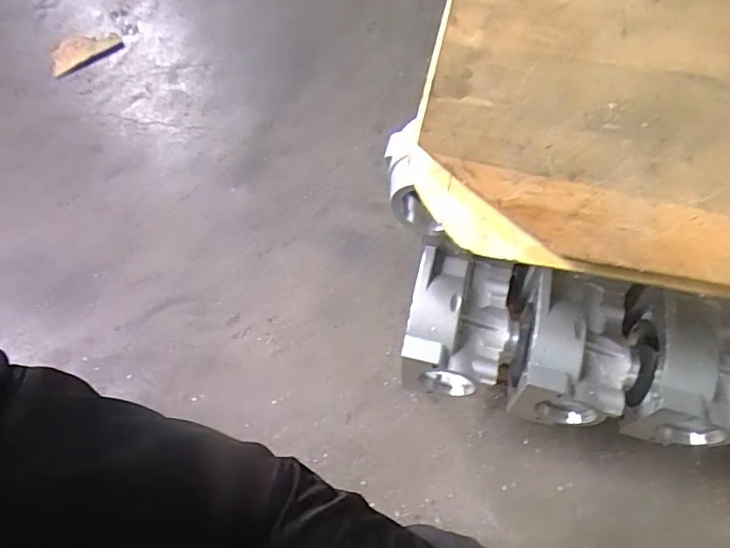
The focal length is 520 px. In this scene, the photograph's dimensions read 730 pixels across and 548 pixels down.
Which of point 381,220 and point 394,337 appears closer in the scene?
point 394,337

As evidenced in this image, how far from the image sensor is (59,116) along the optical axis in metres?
1.44

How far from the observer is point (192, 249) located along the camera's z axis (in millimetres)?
1139

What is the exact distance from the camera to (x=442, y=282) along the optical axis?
0.72 meters

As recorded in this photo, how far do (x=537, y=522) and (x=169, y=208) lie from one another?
98.1 cm

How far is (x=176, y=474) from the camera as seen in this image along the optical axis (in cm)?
27.9

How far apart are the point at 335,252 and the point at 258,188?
254mm

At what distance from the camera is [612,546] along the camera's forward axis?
830mm

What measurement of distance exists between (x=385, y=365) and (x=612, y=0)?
2.200 feet

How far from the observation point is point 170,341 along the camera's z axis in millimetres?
1037

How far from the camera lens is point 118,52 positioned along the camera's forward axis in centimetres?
155.6

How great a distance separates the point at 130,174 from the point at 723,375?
4.128 feet

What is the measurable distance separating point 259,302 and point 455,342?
0.50 m

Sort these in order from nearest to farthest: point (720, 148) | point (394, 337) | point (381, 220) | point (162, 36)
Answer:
point (720, 148)
point (394, 337)
point (381, 220)
point (162, 36)

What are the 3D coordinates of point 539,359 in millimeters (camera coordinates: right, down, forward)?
(222, 109, 667)

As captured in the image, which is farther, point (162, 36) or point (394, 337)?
point (162, 36)

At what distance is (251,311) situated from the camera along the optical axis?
41.54 inches

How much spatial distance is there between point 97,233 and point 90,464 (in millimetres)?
1036

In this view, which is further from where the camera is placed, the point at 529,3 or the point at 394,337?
the point at 394,337

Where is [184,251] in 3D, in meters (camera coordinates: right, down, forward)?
(-0.390, -0.049, 1.137)

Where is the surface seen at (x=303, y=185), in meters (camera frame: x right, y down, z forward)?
(-0.145, -0.207, 1.229)

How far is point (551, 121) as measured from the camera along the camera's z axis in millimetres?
593

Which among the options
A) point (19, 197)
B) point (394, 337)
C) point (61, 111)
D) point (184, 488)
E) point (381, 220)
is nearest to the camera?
point (184, 488)
